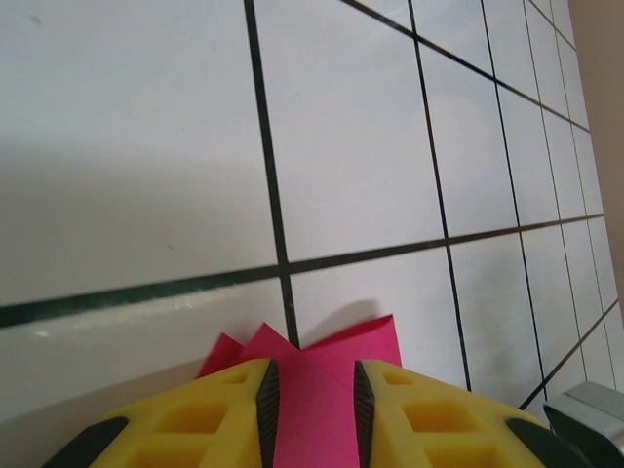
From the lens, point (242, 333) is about one hundred millimetres away.
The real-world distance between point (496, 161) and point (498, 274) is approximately seventy-one millimetres.
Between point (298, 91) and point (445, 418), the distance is one hundred two millimetres.
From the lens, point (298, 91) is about one hundred twenty-six millimetres away.
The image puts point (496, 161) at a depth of two hundred thirty-seven millimetres.
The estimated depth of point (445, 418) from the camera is seventy-three millimetres.
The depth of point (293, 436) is one hundred six millimetres.
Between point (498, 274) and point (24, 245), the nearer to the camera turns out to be point (24, 245).
